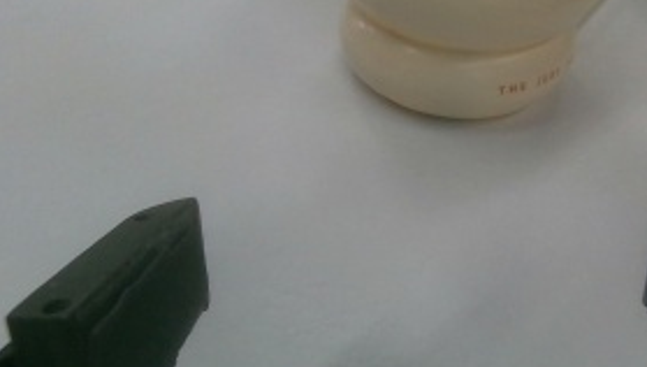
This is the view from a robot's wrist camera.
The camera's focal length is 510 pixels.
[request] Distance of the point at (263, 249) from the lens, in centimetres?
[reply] Around 16.9 centimetres.
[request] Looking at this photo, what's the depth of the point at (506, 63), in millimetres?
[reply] Around 181 millimetres.
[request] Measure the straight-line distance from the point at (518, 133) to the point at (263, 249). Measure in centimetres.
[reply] Around 11.4 centimetres.
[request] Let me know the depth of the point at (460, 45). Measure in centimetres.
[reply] Around 17.5 centimetres.
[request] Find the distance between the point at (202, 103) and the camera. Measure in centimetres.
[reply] Around 22.2 centimetres.
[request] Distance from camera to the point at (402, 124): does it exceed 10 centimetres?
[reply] Yes.
